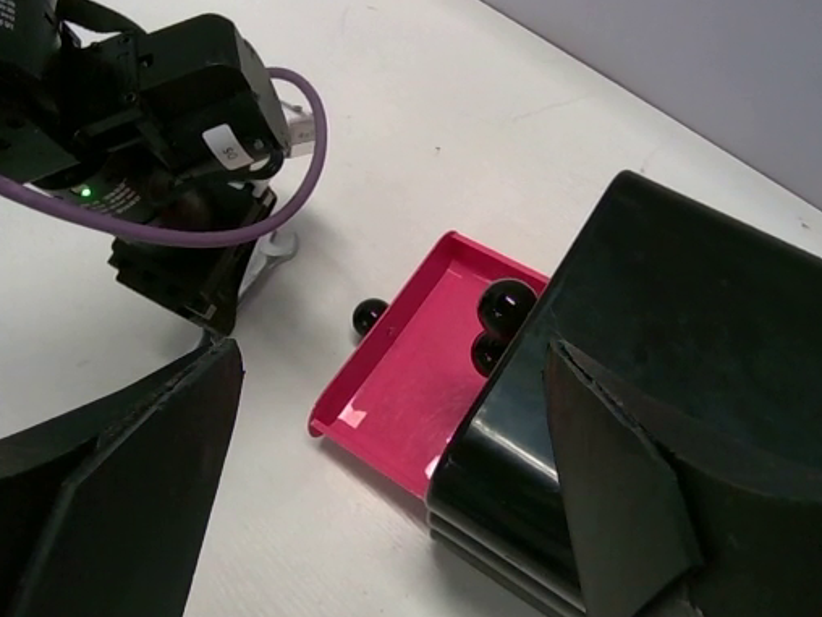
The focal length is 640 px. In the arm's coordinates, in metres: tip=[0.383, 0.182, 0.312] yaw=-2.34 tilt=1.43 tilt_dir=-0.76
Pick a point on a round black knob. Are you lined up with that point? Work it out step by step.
Round black knob: pixel (371, 314)
Going straight down, the gripper lands at: (417, 547)
Error right in the image ≈ -0.033 m
Error up in the image ≈ 0.148 m
Image right, in the arm's axes = (cos(yaw), sin(yaw)) = (cos(-2.34), sin(-2.34)) = (-0.696, -0.718)
Image up, in the arm's axes = (-sin(yaw), cos(yaw)) = (0.718, -0.696)
Move = error right * image right + error up * image up = -0.033 * (-0.696, -0.718) + 0.148 * (0.718, -0.696) = (0.129, -0.079) m
Target = tip + move = (0.383, 0.182) + (0.129, -0.079) = (0.512, 0.103) m
Distance to move = sqrt(0.129^2 + (-0.079)^2) = 0.151 m
Lined up (within 0.02 m)? 0.151 >= 0.02, so no
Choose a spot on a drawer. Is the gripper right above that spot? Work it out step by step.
Drawer: pixel (426, 363)
Going straight down, the gripper lands at: (417, 547)
Error right in the image ≈ 0.005 m
Error up in the image ≈ 0.119 m
Image right, in the arm's axes = (cos(yaw), sin(yaw)) = (cos(-2.34), sin(-2.34)) = (-0.696, -0.718)
Image up, in the arm's axes = (-sin(yaw), cos(yaw)) = (0.718, -0.696)
Move = error right * image right + error up * image up = 0.005 * (-0.696, -0.718) + 0.119 * (0.718, -0.696) = (0.082, -0.086) m
Target = tip + move = (0.383, 0.182) + (0.082, -0.086) = (0.465, 0.096) m
Distance to move = sqrt(0.082^2 + (-0.086)^2) = 0.119 m
Lined up (within 0.02 m)? 0.119 >= 0.02, so no
